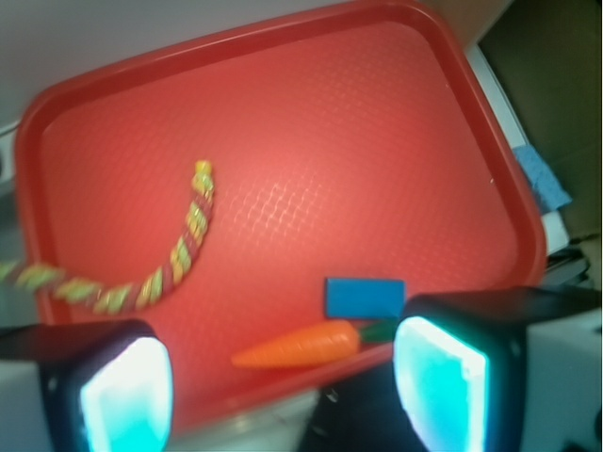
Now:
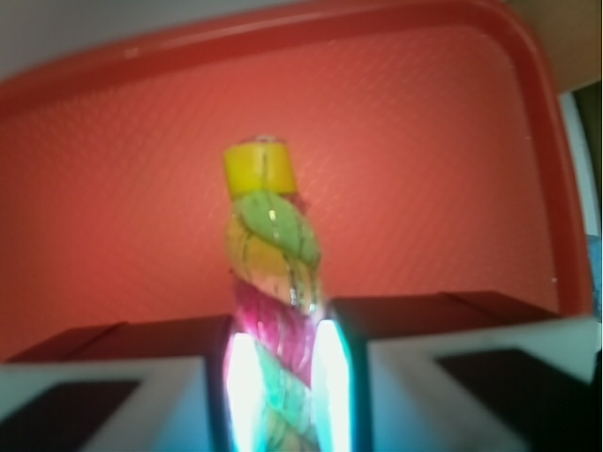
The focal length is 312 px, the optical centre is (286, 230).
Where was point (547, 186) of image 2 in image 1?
[469, 115]
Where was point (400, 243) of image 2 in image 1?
[365, 164]
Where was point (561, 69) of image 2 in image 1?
[459, 33]
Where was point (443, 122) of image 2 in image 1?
[382, 83]
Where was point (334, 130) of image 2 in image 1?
[307, 94]
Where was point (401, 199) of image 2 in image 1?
[361, 134]
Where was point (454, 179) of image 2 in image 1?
[397, 118]
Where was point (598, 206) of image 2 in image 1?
[519, 128]
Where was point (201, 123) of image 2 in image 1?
[215, 98]
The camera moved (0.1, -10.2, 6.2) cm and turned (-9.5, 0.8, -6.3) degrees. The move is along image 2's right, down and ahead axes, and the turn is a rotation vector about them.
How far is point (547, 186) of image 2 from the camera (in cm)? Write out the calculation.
Match in image 1: (469, 115)
Lens distortion: too large to triangulate
Depth by eye ≈ 19.8 cm
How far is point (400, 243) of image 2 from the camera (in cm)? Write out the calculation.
Match in image 1: (365, 164)
Lens distortion: small
With the camera's turn undone = (365, 164) rotated by (9.5, -0.8, 6.3) degrees = (374, 117)
Disparity in y = 117 - 243 = -126 px
Pixels from centre = 117 - 230 = -113 px
Depth = (focal length · move down - pixels from centre · move ahead) / disparity = (312 · (-10.2) - (-113) · 6.2) / (-126) = (-3182.4 - (-700.6)) / (-126) = -2481.8 / (-126) = 19.7 cm
